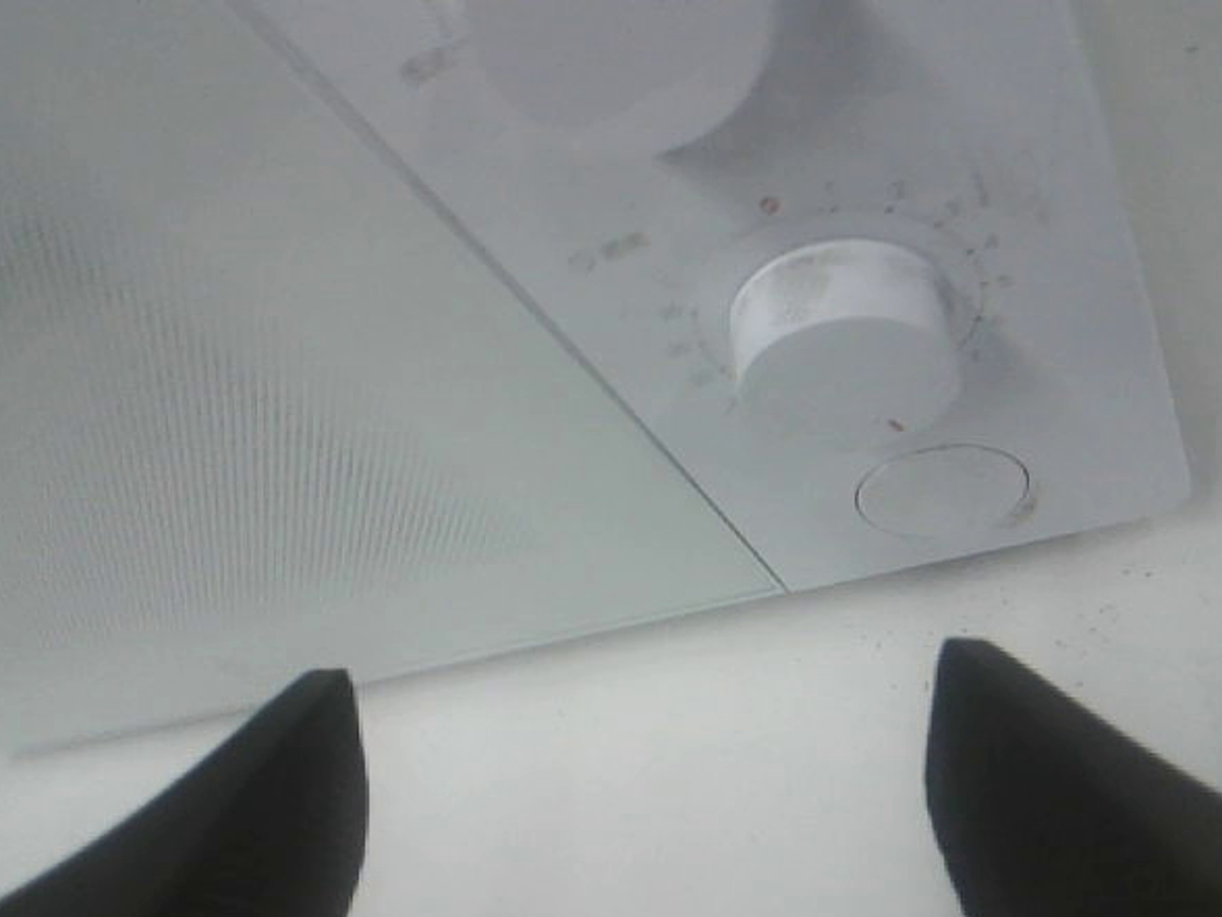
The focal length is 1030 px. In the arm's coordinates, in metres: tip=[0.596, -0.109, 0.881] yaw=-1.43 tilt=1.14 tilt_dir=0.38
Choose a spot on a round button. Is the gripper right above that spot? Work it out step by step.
Round button: pixel (942, 492)
Where the gripper would land: below the image
Gap right in the image ≈ 0.033 m
Gap up in the image ≈ 0.090 m
Image right, in the arm's axes = (cos(yaw), sin(yaw)) = (cos(-1.43), sin(-1.43)) = (0.140, -0.990)
Image up, in the arm's axes = (-sin(yaw), cos(yaw)) = (0.990, 0.140)
Move = gap right × image right + gap up × image up = 0.033 × (0.140, -0.990) + 0.090 × (0.990, 0.140) = (0.094, -0.020) m
Target = tip + move = (0.596, -0.109) + (0.094, -0.020) = (0.690, -0.129) m
Length of the move = √(0.094² + (-0.020)²) = 0.096 m
Lined up (within 0.02 m)? 0.096 ≥ 0.02, so no
